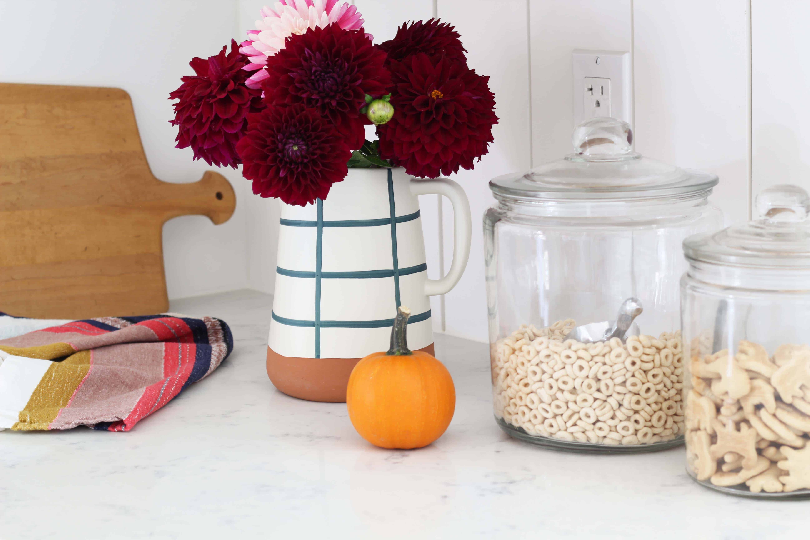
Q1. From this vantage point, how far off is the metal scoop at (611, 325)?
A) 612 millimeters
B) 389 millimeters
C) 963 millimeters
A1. C

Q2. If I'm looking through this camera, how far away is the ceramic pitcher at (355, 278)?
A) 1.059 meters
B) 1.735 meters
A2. A

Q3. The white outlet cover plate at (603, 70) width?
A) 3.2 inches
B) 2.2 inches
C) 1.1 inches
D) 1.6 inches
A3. A

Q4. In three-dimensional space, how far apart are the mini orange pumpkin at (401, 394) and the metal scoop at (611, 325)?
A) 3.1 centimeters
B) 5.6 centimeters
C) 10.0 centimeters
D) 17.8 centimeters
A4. D

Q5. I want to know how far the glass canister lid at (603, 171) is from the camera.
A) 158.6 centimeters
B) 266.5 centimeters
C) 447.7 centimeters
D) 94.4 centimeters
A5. D

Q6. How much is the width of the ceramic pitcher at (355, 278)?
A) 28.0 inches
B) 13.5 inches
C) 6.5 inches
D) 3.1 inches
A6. C

